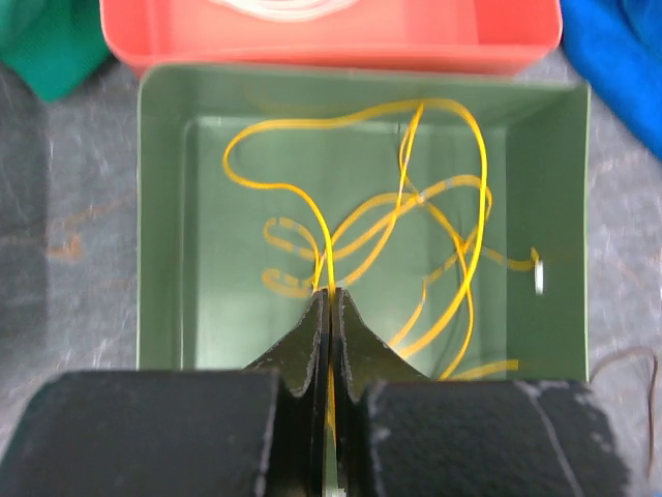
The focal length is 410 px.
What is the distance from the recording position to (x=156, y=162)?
178 mm

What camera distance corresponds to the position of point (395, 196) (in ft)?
0.774

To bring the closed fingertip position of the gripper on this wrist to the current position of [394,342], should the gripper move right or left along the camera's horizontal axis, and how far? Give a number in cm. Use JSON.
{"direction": "right", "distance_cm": 3.5}

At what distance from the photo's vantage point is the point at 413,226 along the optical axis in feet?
0.778

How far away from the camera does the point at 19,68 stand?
0.189 meters

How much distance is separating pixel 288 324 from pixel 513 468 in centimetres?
20.4

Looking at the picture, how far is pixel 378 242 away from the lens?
0.768ft

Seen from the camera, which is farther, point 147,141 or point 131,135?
point 131,135

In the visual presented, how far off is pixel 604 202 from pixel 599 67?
8.3 centimetres

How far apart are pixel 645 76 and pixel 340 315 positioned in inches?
10.39

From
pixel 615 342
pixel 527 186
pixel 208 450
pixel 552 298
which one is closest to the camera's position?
pixel 208 450

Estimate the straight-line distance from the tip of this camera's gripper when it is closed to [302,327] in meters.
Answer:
0.043

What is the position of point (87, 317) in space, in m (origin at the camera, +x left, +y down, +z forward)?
(0.133, 0.036, 0.214)

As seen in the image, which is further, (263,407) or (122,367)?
(122,367)

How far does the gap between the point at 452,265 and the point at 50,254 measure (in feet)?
0.729

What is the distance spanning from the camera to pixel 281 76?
176mm

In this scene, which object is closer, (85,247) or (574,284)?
(574,284)

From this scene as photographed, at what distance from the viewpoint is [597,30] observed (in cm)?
24.2

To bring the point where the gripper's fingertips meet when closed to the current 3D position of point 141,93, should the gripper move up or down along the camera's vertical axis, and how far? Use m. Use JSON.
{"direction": "up", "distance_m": 0.081}

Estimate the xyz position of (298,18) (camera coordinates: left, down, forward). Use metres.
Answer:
(0.022, -0.133, 0.231)

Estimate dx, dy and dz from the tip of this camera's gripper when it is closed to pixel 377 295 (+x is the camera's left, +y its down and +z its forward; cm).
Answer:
(-2.5, 0.8, 8.4)

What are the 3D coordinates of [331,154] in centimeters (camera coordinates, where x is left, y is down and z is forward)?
(0.3, -5.4, 23.2)

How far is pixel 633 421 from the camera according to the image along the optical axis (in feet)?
0.840

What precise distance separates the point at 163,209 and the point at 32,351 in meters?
0.109

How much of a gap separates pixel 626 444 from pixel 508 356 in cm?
10.2

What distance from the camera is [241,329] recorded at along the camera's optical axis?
0.223 metres

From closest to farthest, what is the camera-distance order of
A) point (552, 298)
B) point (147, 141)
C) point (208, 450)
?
point (208, 450)
point (147, 141)
point (552, 298)
